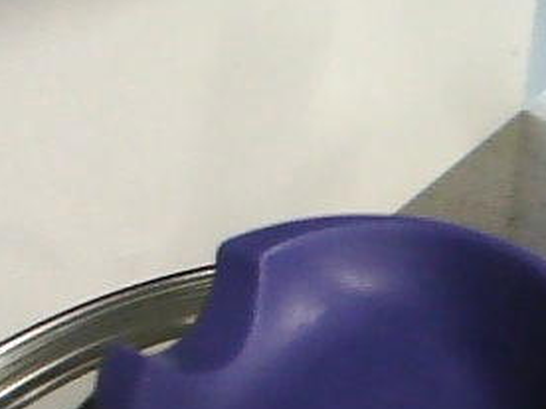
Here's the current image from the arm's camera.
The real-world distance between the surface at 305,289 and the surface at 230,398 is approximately 1.8 cm.
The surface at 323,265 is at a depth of 12.9 cm.
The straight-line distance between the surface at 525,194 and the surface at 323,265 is 62.3 cm.
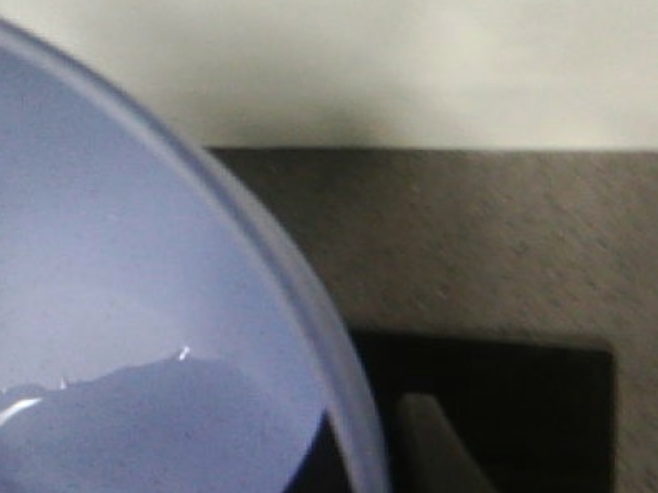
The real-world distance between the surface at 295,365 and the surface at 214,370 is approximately 1.7 cm.
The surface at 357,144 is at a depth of 46.1 cm.
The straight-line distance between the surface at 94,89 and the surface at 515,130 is 31.9 cm.
